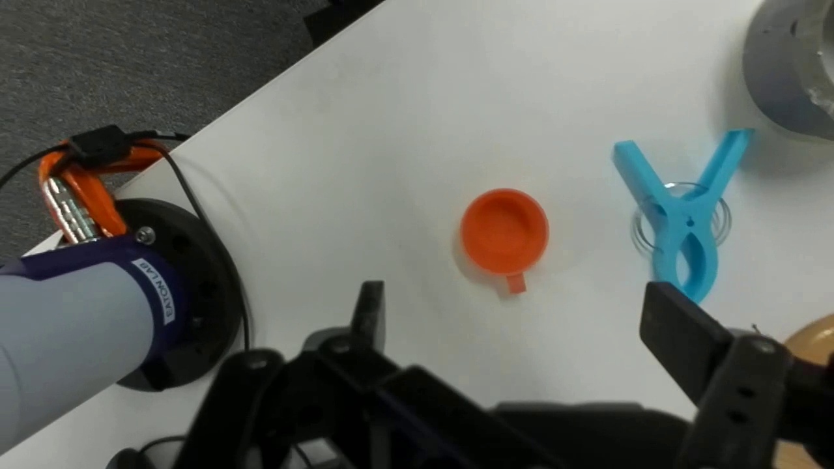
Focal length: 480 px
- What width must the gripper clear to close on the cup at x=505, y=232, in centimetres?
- Best guess: 6.1 cm.
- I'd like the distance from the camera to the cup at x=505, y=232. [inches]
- I'd estimate 13.5 in.
